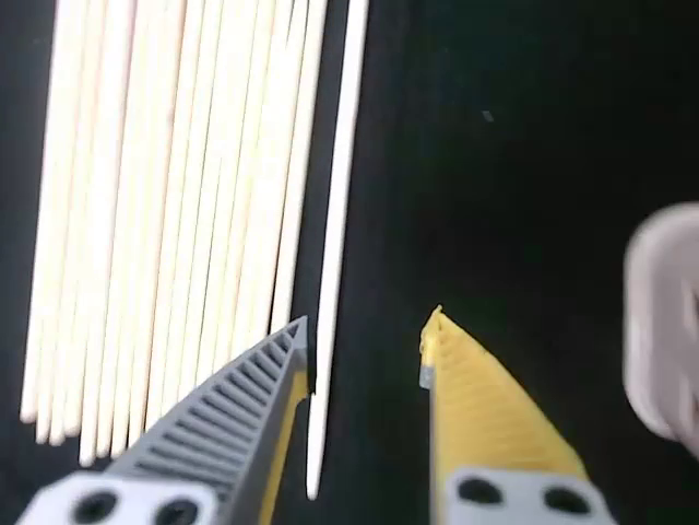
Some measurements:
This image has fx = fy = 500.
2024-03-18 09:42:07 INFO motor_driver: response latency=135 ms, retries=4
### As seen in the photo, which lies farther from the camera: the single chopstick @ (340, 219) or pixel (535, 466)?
The single chopstick @ (340, 219).

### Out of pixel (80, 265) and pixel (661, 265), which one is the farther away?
Pixel (80, 265).

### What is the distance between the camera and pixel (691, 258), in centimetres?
13.8cm.

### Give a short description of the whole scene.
Two gripper fingers reach in from the bottom over a dark surface. A group of pale wooden sticks lies on the left, with one more stick set slightly apart from them. A pale, rounded object is partly visible at the right edge.

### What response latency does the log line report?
The log line reports a response latency of 135 ms.

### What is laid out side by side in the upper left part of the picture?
Thin wooden sticks

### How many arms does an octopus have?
Eight arms

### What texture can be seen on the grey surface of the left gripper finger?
It has a row of parallel ridges with dark grooves between them.

